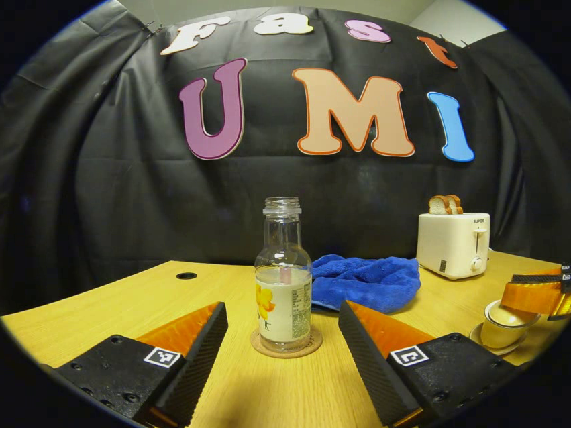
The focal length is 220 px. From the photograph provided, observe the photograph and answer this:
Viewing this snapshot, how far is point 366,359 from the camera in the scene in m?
0.080

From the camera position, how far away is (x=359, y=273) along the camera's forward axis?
33.1cm

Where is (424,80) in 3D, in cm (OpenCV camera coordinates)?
(50.3, -54.9, 50.4)

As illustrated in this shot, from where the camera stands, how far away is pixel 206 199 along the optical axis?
0.557 metres

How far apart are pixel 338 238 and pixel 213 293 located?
1.155 ft

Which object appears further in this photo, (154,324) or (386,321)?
(154,324)

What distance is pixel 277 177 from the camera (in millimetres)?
543

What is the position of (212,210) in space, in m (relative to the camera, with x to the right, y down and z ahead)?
(-0.199, -0.009, 0.561)

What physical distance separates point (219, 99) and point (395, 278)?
2.162 ft

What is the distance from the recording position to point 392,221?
0.548 metres

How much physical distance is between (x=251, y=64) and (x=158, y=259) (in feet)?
2.500

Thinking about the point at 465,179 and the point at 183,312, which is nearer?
the point at 183,312

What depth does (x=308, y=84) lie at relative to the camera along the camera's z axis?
516 millimetres

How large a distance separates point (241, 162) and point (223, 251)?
283 millimetres

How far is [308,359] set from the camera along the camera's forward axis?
18.2 centimetres

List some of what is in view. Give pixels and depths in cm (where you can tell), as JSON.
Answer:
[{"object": "cream teacup", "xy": [501, 326]}, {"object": "yellow wooden desk", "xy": [135, 299], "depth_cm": 30.8}, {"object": "round brown coaster", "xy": [285, 350], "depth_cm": 19.1}, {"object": "clear glass water bottle", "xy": [283, 282]}]

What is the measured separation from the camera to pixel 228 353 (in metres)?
0.191
